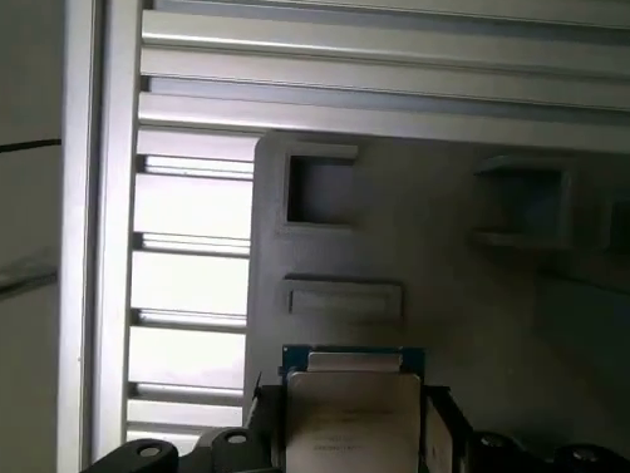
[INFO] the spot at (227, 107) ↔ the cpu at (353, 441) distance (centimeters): 17.0
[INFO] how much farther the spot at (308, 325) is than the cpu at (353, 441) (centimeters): 9.4
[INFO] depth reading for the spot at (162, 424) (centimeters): 26.1
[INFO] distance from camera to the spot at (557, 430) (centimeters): 25.6
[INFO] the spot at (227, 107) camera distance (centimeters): 25.0
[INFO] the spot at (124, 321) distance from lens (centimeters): 25.8
